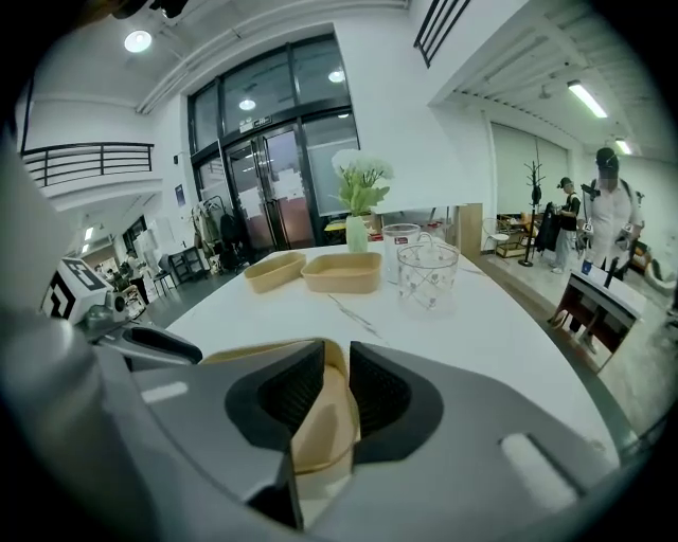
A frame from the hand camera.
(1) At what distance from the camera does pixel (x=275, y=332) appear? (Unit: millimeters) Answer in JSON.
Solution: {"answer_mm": 233}
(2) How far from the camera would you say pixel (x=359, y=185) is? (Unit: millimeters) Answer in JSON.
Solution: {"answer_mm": 344}
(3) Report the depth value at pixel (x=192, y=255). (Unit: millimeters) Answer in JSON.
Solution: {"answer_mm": 3018}
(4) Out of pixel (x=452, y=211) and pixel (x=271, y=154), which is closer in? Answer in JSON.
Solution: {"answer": "pixel (x=452, y=211)"}
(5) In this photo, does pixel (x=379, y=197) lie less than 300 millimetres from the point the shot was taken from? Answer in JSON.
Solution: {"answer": false}
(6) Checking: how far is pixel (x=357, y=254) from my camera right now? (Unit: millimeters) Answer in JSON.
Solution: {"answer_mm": 383}
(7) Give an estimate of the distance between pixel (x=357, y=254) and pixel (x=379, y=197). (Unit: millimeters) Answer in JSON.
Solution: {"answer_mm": 150}
